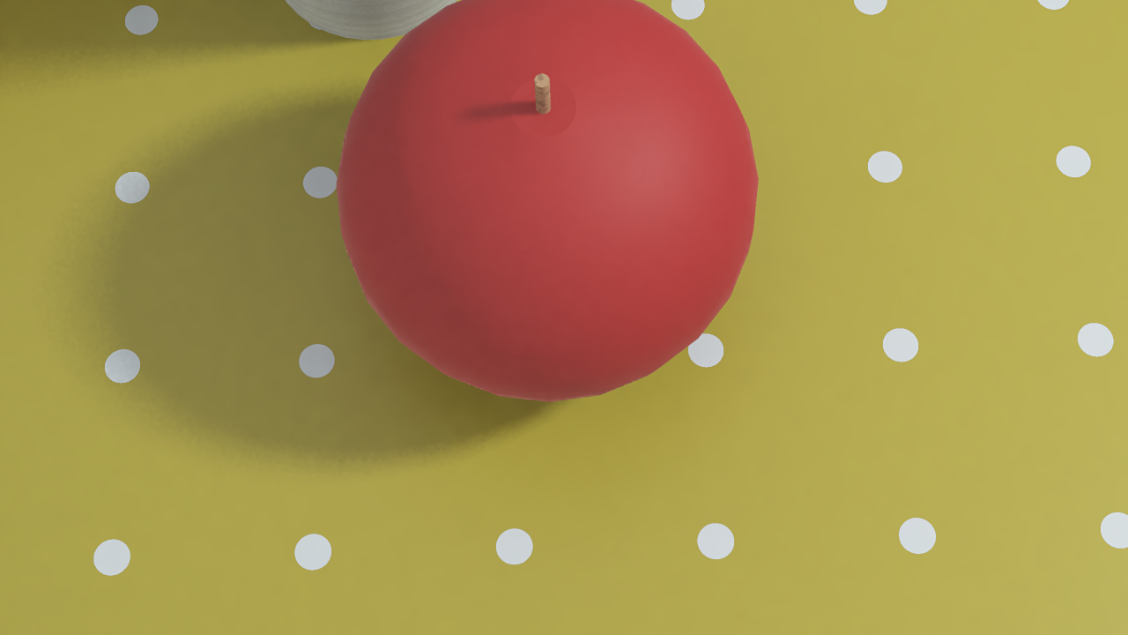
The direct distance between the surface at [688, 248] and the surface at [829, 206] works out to 7.4 centimetres.
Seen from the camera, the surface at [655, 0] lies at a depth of 42.2 centimetres.
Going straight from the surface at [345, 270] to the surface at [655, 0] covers 9.0 centimetres.
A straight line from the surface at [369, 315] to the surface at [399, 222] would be 6.2 centimetres long.
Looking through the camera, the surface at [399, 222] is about 33.9 centimetres away.
